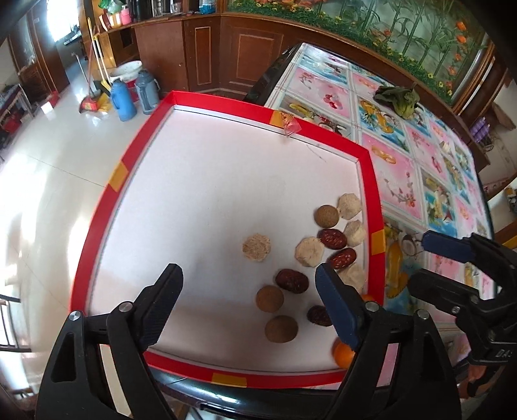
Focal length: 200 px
Along the viewing direction, how far away is the date? No need to be exact. Spell it out.
Answer: Fifteen centimetres.
Jaw opening for the date? No need to be exact. Spell it out.
Answer: Two centimetres.
